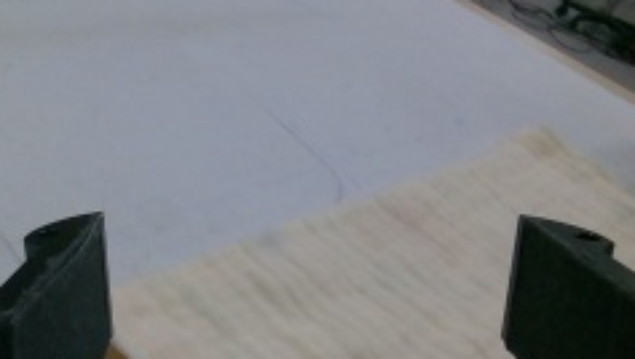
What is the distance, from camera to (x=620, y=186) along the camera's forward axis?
35.7 centimetres

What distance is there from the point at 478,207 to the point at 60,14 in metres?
0.24

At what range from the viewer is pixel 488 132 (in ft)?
1.19

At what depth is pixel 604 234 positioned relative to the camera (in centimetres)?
30.6

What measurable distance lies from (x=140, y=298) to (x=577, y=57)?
10.381 feet

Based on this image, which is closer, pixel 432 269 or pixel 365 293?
pixel 365 293

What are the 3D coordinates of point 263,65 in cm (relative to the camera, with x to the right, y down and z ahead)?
(-3.1, -6.5, 33.7)

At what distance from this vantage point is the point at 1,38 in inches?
10.74

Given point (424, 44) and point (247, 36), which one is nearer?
point (247, 36)

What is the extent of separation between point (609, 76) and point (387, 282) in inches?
119.74

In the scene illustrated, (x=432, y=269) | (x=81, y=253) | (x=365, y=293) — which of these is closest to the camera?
(x=81, y=253)

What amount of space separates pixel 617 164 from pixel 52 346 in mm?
386

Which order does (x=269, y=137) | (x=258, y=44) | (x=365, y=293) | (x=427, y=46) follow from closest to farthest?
(x=365, y=293) < (x=269, y=137) < (x=258, y=44) < (x=427, y=46)

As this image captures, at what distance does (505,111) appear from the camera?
1.299 feet

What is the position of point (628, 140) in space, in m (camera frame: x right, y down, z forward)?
(0.210, -0.025, 0.423)

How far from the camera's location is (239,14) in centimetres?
38.8

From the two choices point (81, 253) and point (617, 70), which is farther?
point (617, 70)

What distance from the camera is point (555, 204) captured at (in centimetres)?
31.4

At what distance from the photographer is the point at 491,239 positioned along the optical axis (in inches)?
10.59

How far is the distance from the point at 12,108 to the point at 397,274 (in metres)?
0.17

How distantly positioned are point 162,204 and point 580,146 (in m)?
0.28

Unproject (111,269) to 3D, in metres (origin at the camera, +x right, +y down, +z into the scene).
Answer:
(-0.068, 0.029, 0.183)

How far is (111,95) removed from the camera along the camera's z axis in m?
0.26
